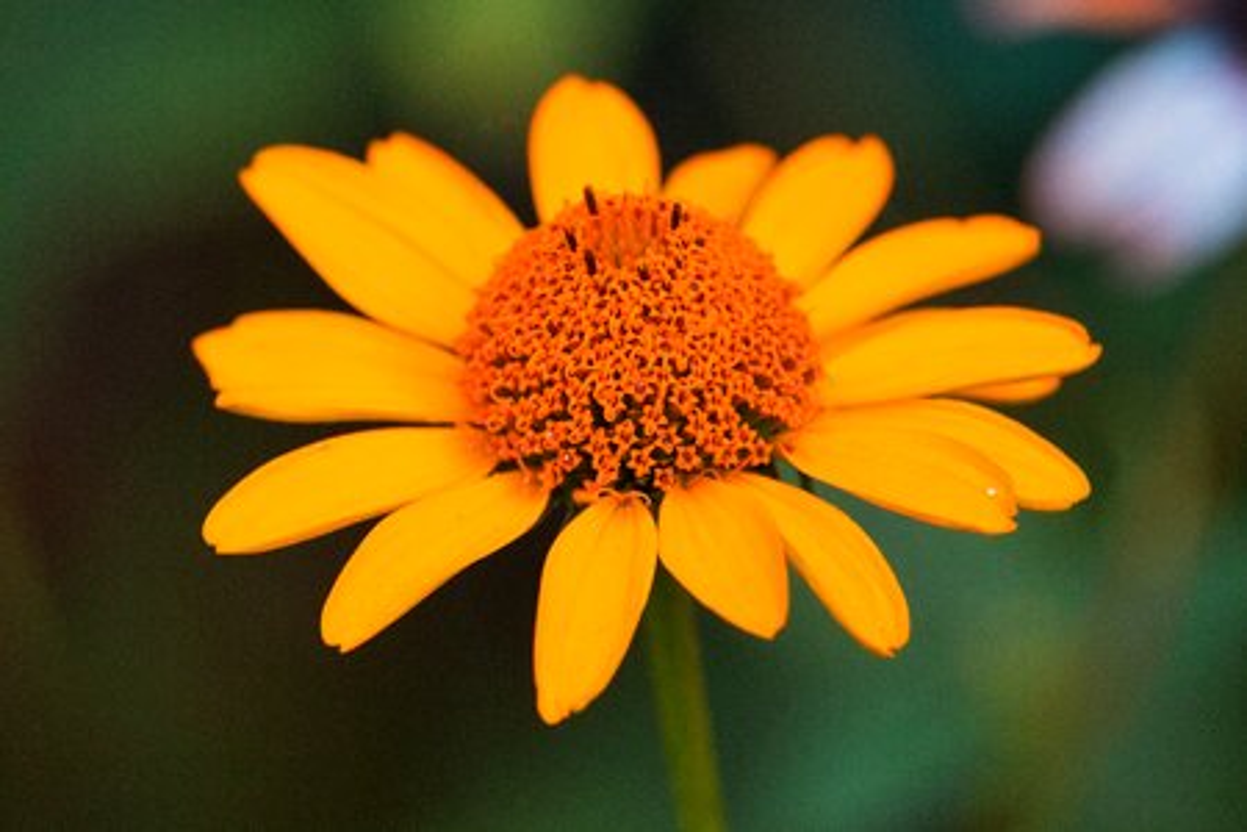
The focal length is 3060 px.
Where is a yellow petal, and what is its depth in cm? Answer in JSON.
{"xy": [342, 486], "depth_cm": 21.1}
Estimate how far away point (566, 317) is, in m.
0.217
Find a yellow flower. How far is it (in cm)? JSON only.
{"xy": [635, 378], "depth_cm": 21.3}
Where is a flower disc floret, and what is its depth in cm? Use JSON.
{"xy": [635, 350], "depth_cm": 21.4}
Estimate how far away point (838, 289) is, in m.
0.233
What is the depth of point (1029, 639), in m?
0.276
